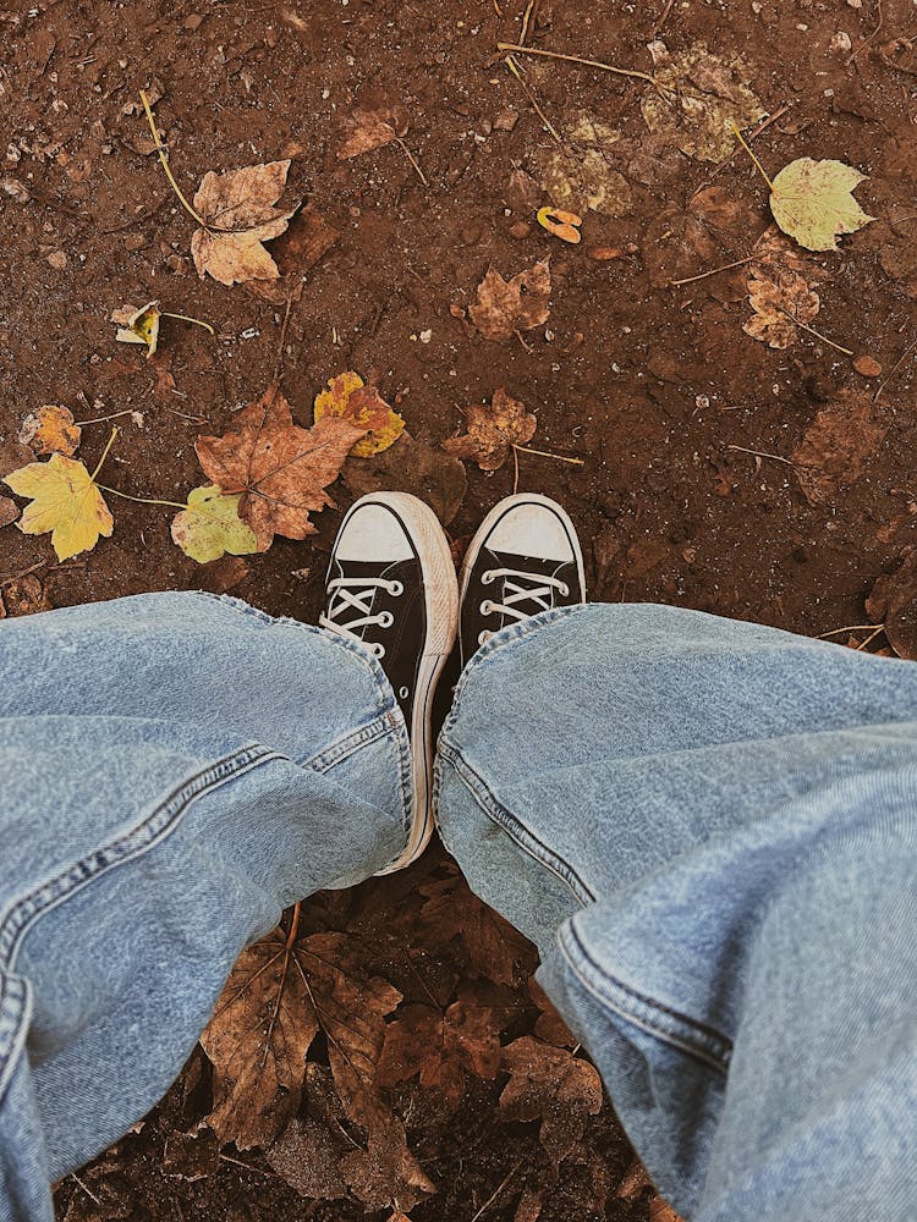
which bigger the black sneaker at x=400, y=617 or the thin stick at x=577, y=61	black sneaker
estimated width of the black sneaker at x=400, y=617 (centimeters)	9.4
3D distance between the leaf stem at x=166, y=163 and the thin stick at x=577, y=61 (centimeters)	29.8
